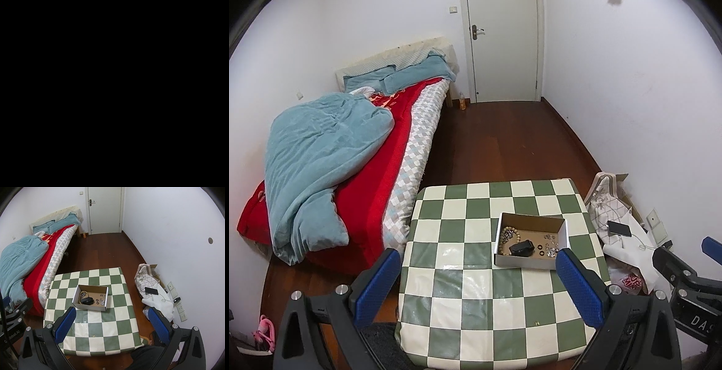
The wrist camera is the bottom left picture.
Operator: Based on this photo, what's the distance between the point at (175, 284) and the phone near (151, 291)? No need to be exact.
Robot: The point at (175, 284) and the phone near (151, 291) are 27 centimetres apart.
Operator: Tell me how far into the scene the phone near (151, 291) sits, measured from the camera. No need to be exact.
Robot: The phone near (151, 291) is at a depth of 83 centimetres.
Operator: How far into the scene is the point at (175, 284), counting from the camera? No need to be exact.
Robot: The depth of the point at (175, 284) is 72 centimetres.
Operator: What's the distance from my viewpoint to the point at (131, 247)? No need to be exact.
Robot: Looking through the camera, the point at (131, 247) is about 172 centimetres away.
